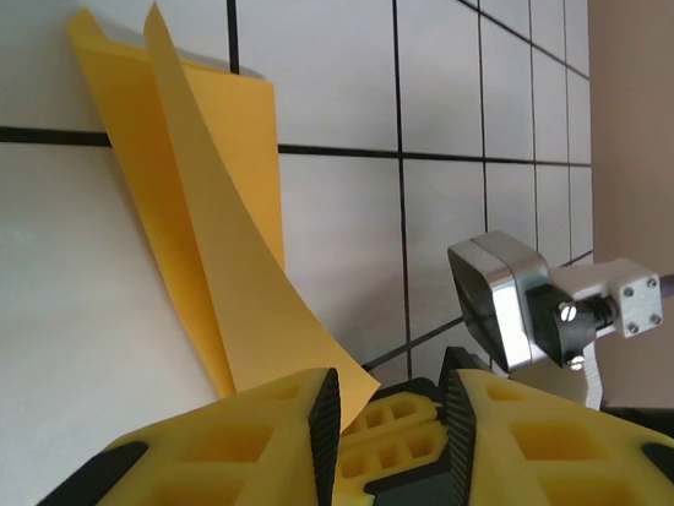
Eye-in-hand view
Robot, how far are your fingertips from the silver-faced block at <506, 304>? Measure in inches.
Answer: 3.2 inches
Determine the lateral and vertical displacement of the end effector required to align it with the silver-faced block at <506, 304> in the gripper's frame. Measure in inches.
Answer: right by 1.5 inches, down by 1.1 inches
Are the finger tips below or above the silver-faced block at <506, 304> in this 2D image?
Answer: below
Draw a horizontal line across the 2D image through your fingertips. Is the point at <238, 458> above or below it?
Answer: below
